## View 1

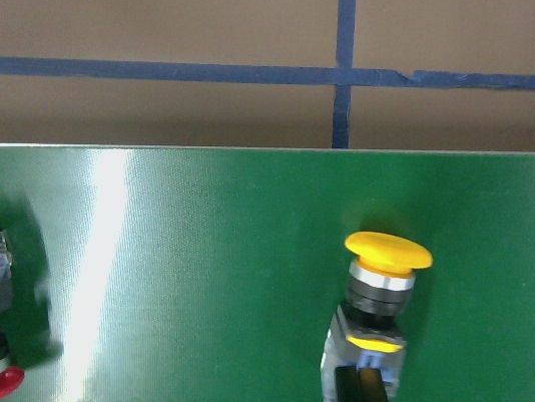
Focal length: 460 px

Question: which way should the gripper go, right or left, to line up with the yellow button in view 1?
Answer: right

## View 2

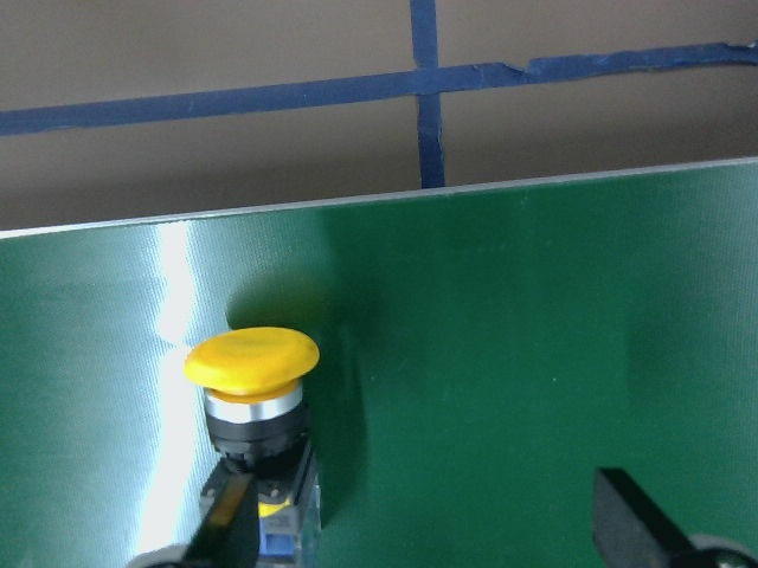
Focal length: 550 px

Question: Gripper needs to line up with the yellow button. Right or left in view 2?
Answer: left

